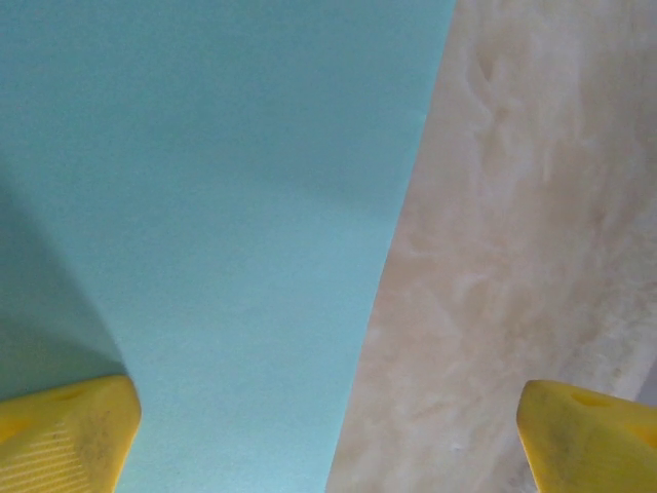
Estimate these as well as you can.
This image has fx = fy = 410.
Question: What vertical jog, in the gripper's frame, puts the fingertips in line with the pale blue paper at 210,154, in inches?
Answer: up: 2.1 in

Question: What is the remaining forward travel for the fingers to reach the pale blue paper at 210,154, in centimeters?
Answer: 1.7 cm

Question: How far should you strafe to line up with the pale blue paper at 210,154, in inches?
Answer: left: 1.0 in

